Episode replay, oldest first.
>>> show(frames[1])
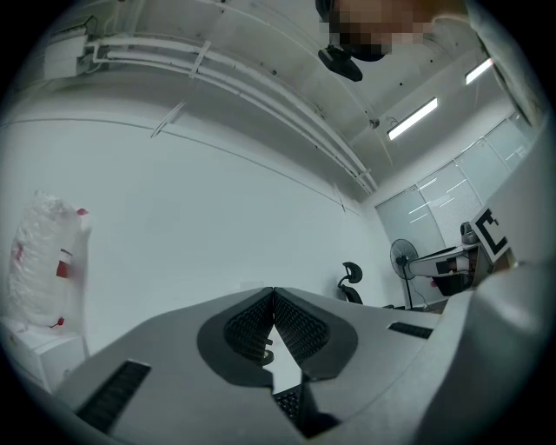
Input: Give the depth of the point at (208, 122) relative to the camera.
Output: about 1.10 meters
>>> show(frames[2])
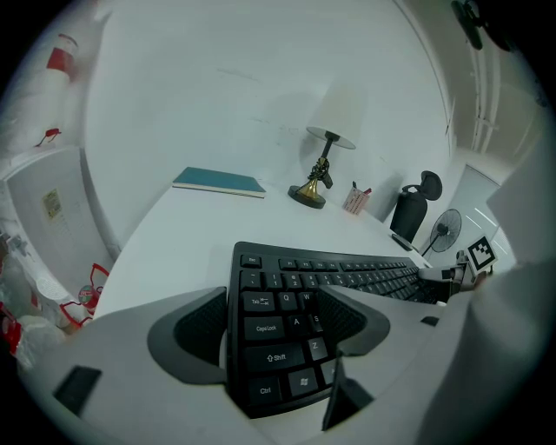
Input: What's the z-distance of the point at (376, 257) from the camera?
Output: about 0.15 meters
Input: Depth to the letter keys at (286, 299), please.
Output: about 0.09 meters
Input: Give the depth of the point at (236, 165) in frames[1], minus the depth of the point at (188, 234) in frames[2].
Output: 0.89 meters
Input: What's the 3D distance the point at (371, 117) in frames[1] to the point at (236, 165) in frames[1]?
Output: about 3.14 meters
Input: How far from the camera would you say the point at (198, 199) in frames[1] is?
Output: about 0.72 meters
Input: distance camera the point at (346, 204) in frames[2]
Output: about 0.51 meters
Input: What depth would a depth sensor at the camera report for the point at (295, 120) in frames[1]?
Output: about 1.37 meters
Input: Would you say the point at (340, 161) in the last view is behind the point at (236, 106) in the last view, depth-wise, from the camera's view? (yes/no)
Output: yes
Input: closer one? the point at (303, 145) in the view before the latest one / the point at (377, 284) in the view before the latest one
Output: the point at (377, 284) in the view before the latest one
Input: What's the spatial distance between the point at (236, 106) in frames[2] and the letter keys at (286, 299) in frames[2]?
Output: about 0.45 meters
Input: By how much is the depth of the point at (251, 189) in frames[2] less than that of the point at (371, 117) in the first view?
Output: 1.72 meters
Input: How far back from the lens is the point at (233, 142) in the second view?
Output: about 0.34 meters
